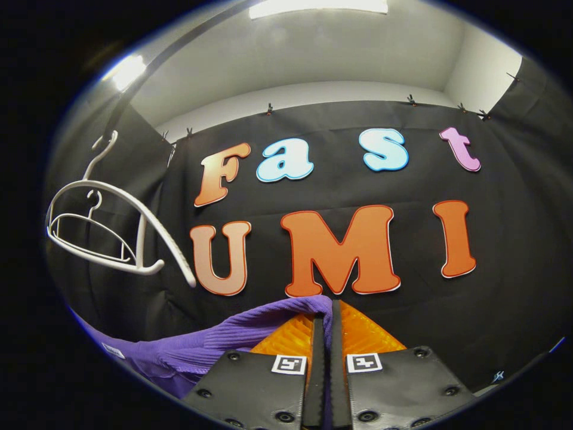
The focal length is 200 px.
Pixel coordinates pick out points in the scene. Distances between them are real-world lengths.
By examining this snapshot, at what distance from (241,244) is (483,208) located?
3.264ft

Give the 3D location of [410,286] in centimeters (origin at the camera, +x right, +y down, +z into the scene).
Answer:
(37.2, 25.7, 46.3)

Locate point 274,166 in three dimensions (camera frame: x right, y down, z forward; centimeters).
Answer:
(-5.5, -23.3, 80.2)

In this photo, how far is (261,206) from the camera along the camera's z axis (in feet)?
2.437

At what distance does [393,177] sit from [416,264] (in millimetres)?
372

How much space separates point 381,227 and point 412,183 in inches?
9.58

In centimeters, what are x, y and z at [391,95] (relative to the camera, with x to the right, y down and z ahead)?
(106.4, -153.5, 150.0)

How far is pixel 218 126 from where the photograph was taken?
1.128 m

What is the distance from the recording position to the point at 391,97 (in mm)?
1490

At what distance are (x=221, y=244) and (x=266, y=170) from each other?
0.396m

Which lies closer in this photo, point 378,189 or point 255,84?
point 378,189

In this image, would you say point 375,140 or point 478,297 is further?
point 375,140

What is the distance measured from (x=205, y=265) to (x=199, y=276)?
2.82 inches

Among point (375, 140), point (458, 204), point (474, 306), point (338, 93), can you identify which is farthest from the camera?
point (338, 93)

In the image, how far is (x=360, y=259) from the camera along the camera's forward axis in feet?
1.790

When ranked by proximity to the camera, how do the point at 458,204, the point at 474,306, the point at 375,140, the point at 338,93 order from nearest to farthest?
the point at 474,306 → the point at 458,204 → the point at 375,140 → the point at 338,93

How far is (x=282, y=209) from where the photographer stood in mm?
710

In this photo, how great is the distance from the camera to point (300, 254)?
61.4 cm

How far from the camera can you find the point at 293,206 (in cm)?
69.7

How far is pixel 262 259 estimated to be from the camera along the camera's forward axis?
658 mm

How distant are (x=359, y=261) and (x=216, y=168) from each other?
830mm

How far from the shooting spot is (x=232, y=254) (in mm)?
705

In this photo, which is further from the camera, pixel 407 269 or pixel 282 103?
pixel 282 103
